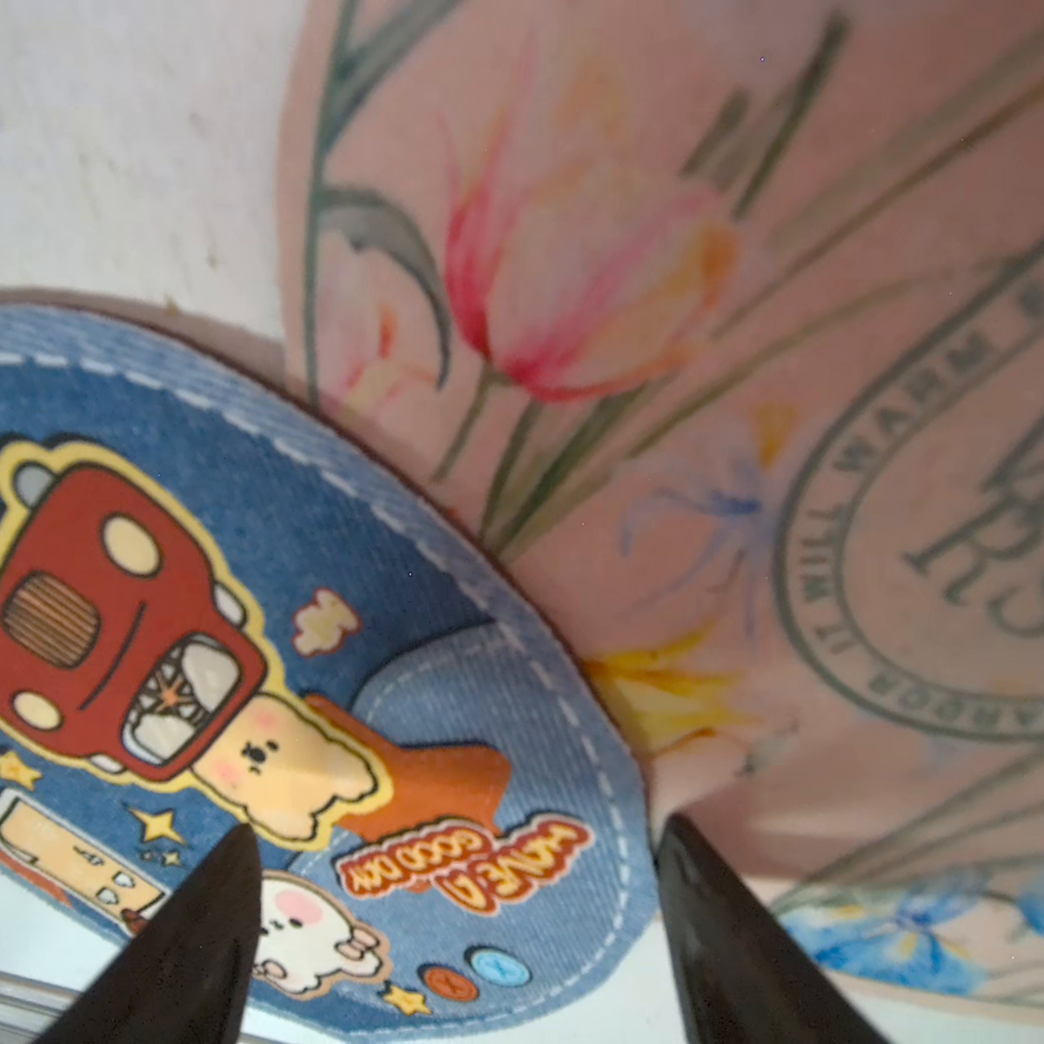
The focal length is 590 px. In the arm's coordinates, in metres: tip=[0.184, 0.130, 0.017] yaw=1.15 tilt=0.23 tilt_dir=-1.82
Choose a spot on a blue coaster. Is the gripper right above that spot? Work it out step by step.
Blue coaster: pixel (198, 633)
Spot straight below the gripper: (487, 798)
Offset right in the image ≈ -0.050 m
Offset up in the image ≈ 0.027 m
Image right, in the arm's axes = (cos(yaw), sin(yaw)) = (cos(1.15), sin(1.15)) = (0.408, 0.913)
Image up, in the arm's axes = (-sin(yaw), cos(yaw)) = (-0.913, 0.408)
Move = offset right · image right + offset up · image up = -0.050 · (0.408, 0.913) + 0.027 · (-0.913, 0.408) = (-0.045, -0.035) m
New position = tip + move = (0.184, 0.130) + (-0.045, -0.035) = (0.139, 0.095) m
Distance to move = √((-0.045)² + (-0.035)²) = 0.057 m
Lined up (within 0.02 m)? 0.057 ≥ 0.02, so no
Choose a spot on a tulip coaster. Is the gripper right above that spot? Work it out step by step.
Tulip coaster: pixel (832, 453)
Spot straight below the gripper: (487, 798)
Offset right in the image ≈ 0.037 m
Offset up in the image ≈ 0.066 m
Image right, in the arm's axes = (cos(yaw), sin(yaw)) = (cos(1.15), sin(1.15)) = (0.408, 0.913)
Image up, in the arm's axes = (-sin(yaw), cos(yaw)) = (-0.913, 0.408)
Move = offset right · image right + offset up · image up = 0.037 · (0.408, 0.913) + 0.066 · (-0.913, 0.408) = (-0.045, 0.061) m
New position = tip + move = (0.184, 0.130) + (-0.045, 0.061) = (0.139, 0.191) m
Distance to move = √((-0.045)² + 0.061²) = 0.076 m
Lined up (within 0.02 m)? 0.076 ≥ 0.02, so no
